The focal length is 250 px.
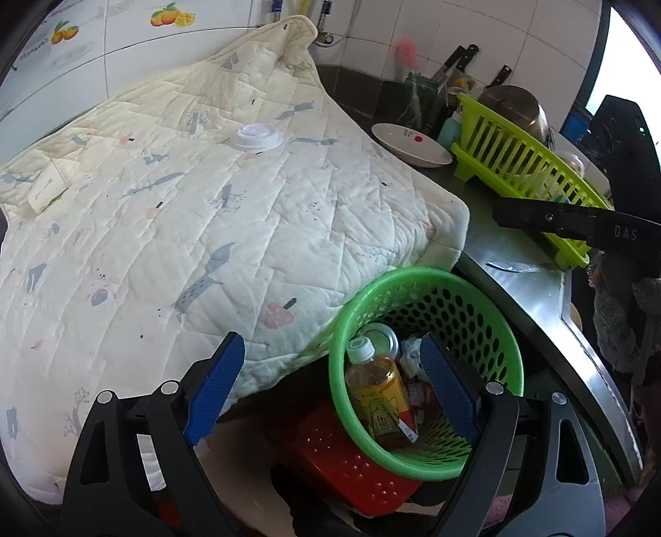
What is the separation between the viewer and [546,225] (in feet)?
0.35

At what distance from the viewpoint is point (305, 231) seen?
0.914ft

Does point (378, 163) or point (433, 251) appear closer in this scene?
point (433, 251)

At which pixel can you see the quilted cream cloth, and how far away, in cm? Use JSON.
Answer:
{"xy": [165, 227], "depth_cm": 24.5}

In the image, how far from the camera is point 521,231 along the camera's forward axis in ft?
1.37

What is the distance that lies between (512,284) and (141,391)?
1.507ft

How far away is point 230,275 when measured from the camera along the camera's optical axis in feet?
0.74

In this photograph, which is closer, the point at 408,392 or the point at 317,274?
the point at 317,274

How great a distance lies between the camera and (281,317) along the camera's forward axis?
0.21 metres

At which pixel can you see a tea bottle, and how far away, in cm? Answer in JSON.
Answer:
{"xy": [378, 393], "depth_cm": 26.2}

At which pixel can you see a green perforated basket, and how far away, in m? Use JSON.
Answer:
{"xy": [492, 314], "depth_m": 0.312}

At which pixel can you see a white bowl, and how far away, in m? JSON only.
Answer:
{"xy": [409, 145], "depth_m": 0.524}

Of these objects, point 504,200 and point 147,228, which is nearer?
point 504,200

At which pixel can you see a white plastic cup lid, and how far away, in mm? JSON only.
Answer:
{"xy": [257, 137], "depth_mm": 377}

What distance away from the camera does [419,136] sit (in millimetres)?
535

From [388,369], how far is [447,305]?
0.15m

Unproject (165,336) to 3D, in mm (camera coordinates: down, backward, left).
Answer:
(59, -176, 141)

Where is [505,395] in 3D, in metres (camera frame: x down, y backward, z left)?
(0.043, -0.062, -0.058)

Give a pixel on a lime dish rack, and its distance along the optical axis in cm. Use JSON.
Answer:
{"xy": [529, 174], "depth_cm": 35.4}

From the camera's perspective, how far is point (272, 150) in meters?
0.38

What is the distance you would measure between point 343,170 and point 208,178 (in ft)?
0.67

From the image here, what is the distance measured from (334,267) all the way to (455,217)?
20.4 centimetres

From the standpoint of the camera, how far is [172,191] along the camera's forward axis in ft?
0.93
